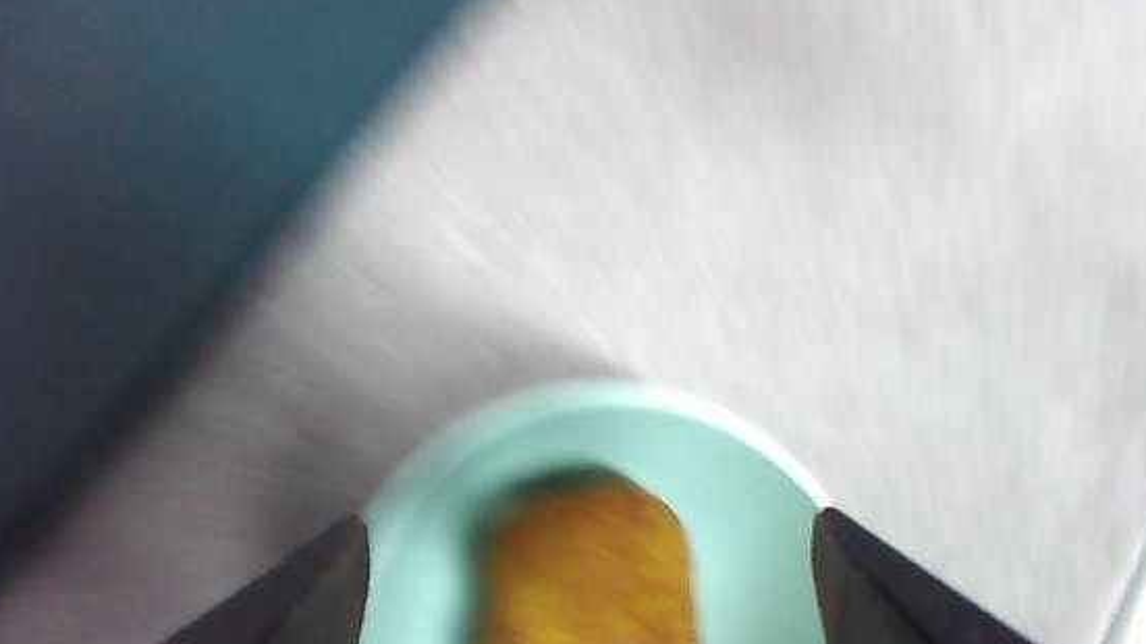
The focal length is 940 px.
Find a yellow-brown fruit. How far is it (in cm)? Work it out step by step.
Location: (590, 634)
Opposite edges: (474, 638), (698, 638)
Size in pixels = 698 - 474 = 224 px
True size: about 5.1 cm
Distance from the camera = focal length * true size / size in pixels = 940 * 5.1 / 224 = 21.4 cm
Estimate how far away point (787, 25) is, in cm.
31.3
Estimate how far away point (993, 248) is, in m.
0.303
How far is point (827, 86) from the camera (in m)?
0.309
